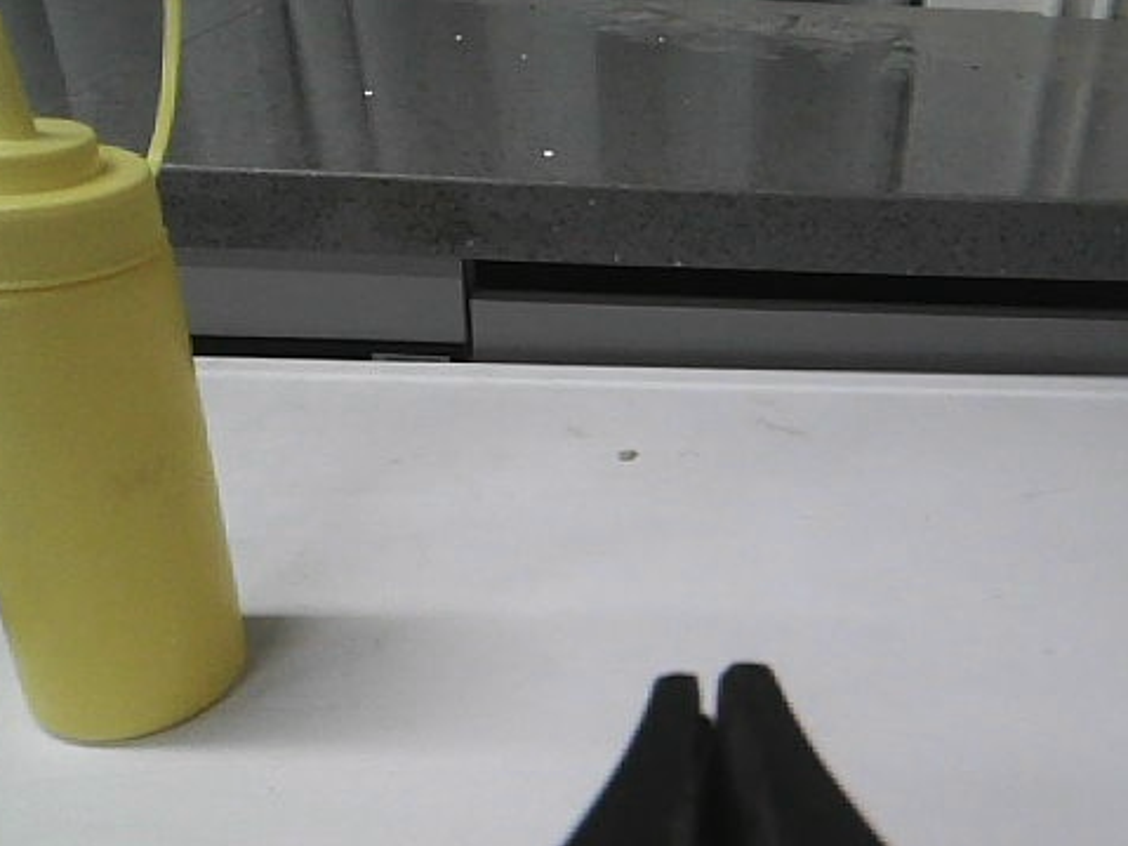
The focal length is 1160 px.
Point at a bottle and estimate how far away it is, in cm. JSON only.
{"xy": [93, 505], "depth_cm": 30.8}
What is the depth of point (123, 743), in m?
0.34
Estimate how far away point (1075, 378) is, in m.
0.60
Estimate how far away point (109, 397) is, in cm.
30.0
